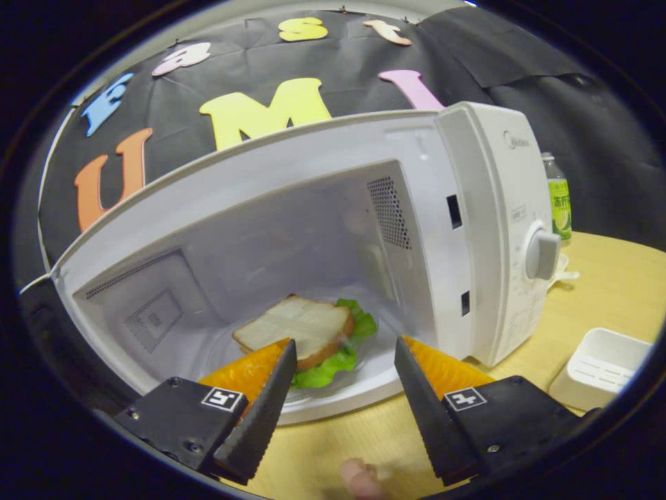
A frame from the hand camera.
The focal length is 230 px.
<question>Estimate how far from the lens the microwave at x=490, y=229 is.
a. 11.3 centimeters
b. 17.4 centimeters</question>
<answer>a</answer>
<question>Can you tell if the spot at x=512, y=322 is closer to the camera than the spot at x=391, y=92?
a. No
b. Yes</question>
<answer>b</answer>
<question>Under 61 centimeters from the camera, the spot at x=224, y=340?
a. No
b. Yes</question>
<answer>b</answer>
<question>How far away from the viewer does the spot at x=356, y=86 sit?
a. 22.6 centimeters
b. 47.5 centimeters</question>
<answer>b</answer>
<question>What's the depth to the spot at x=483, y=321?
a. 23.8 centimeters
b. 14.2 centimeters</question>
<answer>b</answer>
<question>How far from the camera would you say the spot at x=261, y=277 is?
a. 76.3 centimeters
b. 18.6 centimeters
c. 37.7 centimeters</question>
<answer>c</answer>
